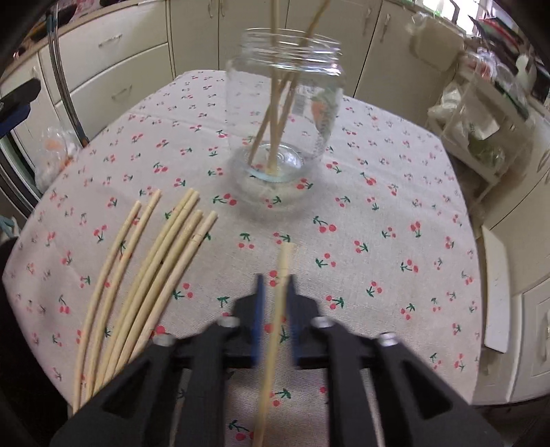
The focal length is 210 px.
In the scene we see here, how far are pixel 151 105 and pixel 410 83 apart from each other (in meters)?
0.904

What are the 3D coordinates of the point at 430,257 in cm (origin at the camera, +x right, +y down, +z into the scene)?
(13.8, 2.4, 15.2)

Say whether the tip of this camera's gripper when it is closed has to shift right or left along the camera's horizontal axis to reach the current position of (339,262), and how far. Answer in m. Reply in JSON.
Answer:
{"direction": "right", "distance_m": 0.043}

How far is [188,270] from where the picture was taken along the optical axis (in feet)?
0.425

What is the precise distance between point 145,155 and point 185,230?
11.4cm

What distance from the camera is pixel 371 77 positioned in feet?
2.135

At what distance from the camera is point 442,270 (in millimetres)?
145

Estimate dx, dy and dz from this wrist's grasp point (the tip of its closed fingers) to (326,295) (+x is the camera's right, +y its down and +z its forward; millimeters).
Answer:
(31, 5, 1)

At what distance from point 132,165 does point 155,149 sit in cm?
3.0

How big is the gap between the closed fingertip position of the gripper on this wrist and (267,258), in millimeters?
22

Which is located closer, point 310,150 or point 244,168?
point 310,150

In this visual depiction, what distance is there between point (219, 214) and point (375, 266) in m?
0.123

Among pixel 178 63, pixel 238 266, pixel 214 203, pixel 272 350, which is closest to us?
pixel 272 350

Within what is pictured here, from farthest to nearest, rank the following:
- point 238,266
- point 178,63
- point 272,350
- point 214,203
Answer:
point 178,63
point 214,203
point 238,266
point 272,350

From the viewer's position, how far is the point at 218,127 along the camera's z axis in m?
0.214

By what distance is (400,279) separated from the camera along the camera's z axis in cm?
14.0

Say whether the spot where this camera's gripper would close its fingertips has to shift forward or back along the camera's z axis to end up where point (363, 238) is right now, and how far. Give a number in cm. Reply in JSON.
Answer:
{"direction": "forward", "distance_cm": 2.7}

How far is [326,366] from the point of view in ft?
0.217

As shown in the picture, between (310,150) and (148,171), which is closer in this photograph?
(310,150)

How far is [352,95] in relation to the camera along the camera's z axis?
30.33 inches

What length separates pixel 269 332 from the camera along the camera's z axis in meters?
0.115

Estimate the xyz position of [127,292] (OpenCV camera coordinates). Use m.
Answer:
(-0.101, 0.042, 0.113)

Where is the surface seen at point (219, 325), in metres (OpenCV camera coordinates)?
(-0.023, 0.038, 0.076)

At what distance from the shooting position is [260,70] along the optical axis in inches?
3.85

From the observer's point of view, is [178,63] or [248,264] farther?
[178,63]

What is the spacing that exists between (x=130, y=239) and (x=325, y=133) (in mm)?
167

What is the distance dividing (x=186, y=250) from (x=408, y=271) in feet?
0.547
